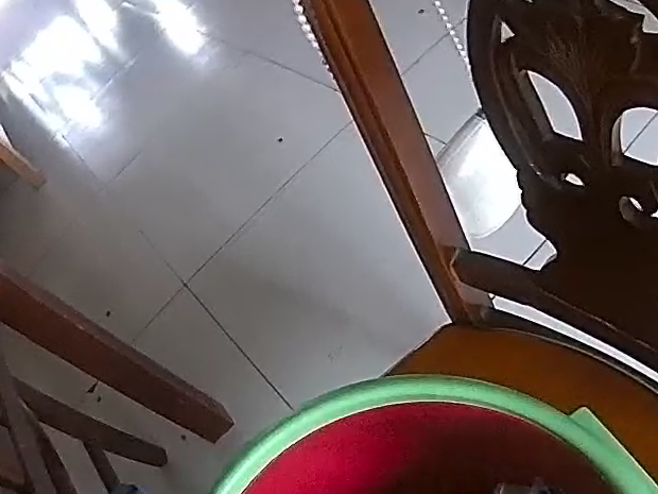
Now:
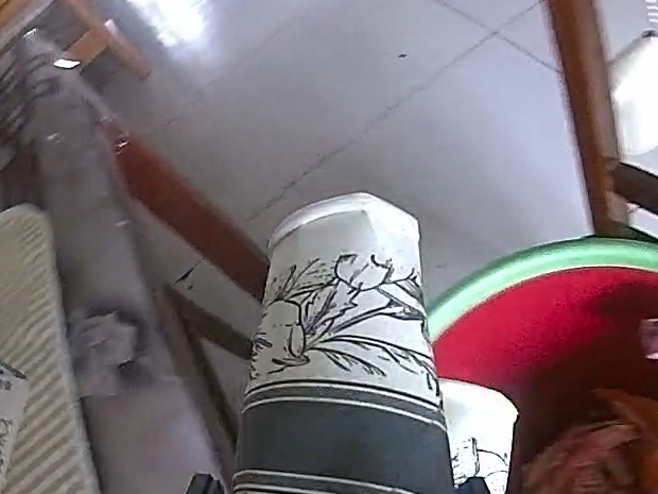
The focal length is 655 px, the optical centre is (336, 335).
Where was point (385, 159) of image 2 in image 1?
[271, 250]
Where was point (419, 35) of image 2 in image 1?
[296, 117]
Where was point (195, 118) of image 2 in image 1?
[90, 224]
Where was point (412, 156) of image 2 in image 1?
[297, 243]
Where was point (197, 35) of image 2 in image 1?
[87, 138]
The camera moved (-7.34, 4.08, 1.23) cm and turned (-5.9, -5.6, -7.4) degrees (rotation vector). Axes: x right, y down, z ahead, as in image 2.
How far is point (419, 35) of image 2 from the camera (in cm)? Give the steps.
Match in image 1: (296, 117)
Lens distortion: too large to triangulate
Estimated depth ≈ 147.8 cm
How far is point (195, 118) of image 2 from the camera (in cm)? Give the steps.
Match in image 1: (90, 224)
Lens distortion: too large to triangulate
Estimated depth ≈ 176.7 cm
